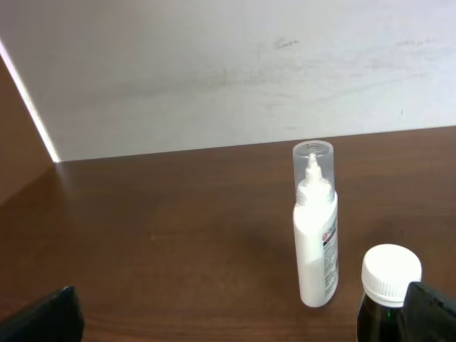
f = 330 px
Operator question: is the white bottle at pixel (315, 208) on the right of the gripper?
Yes.
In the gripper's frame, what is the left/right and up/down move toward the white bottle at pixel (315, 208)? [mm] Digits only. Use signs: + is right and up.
(53, -52)
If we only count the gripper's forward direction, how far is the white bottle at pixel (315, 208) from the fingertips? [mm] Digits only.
142
